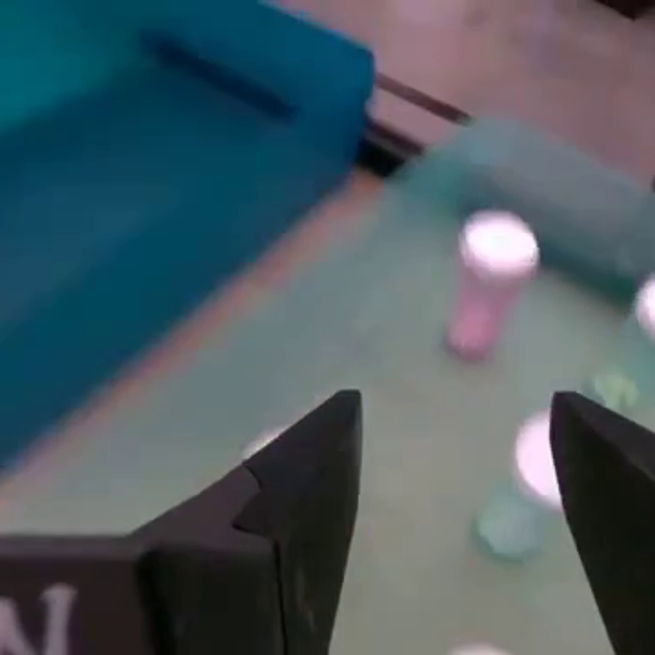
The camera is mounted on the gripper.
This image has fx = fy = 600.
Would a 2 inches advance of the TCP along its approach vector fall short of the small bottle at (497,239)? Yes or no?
yes
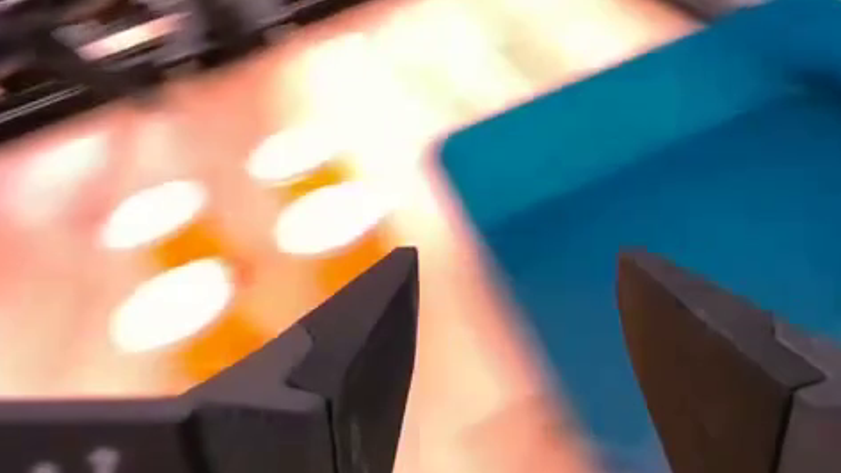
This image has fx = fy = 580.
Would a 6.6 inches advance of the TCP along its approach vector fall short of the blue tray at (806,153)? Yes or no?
yes
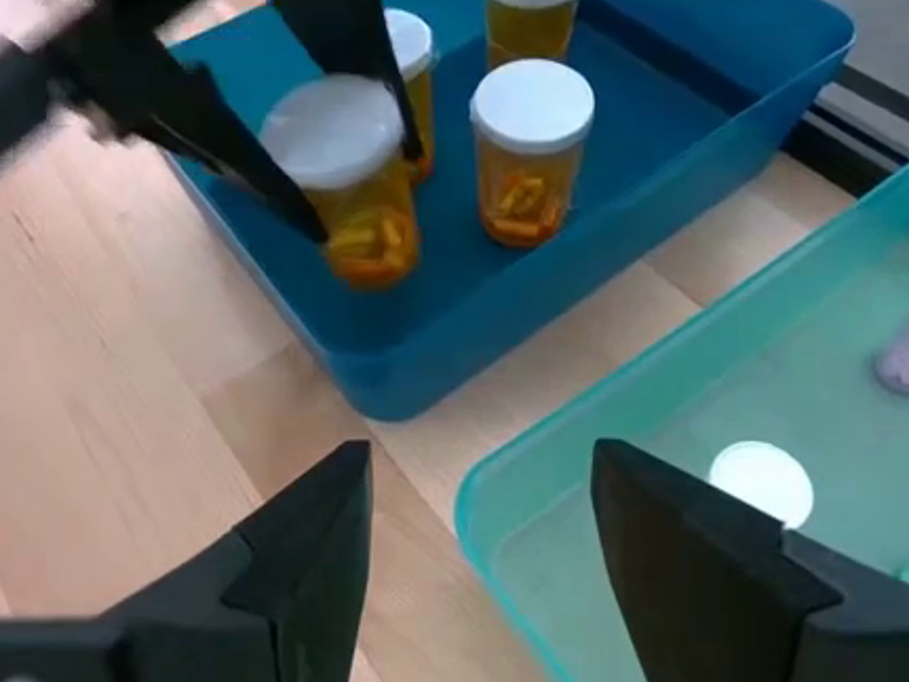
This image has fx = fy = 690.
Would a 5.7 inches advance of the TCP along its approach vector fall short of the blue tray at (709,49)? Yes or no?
yes
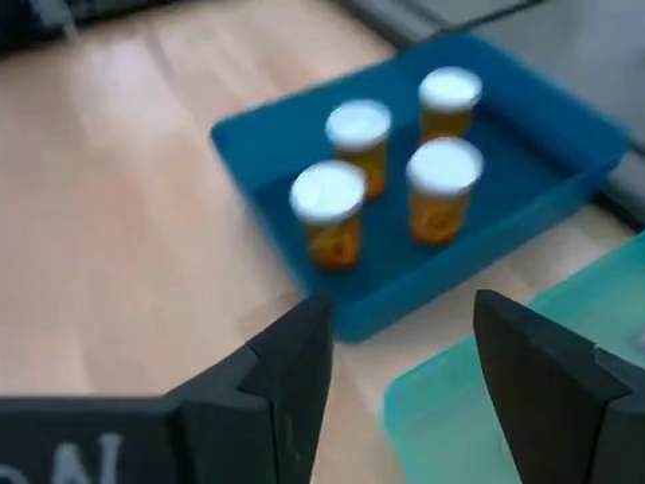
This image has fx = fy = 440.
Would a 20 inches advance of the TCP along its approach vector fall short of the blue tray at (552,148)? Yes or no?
no
